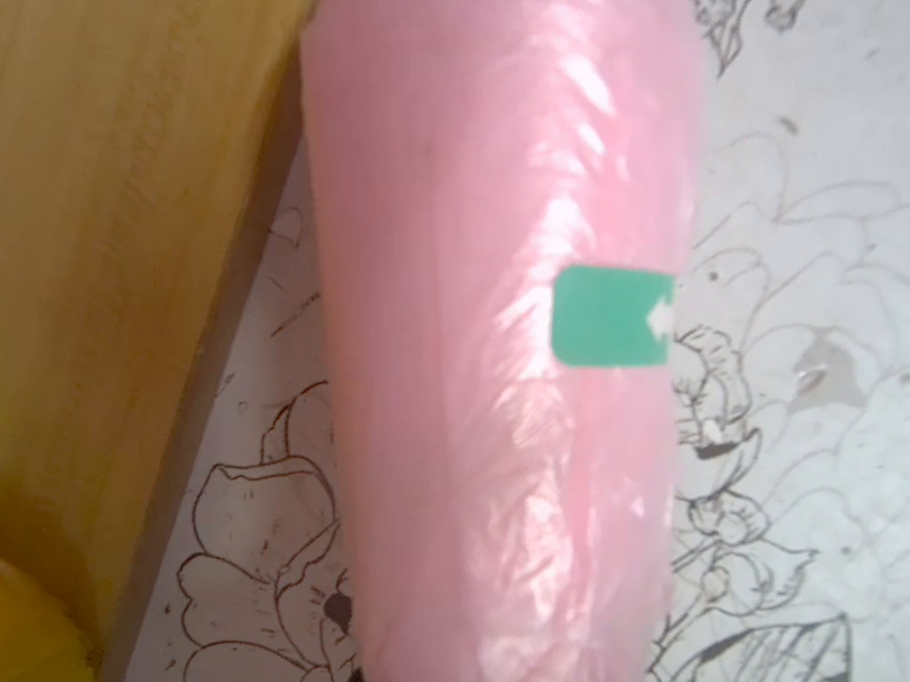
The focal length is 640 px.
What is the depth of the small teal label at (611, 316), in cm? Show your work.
Actual size ≈ 1.1 cm
Edges: (608, 367), (615, 267)
Apparent size = sqrt((615 - 608)^2 + (367 - 267)^2) = 100 px
Distance = focal length * actual size / apparent size = 640 * 1.1 / 100 = 7.0 cm
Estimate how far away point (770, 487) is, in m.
0.12
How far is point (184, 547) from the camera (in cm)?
14.1
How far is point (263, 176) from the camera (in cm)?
12.2
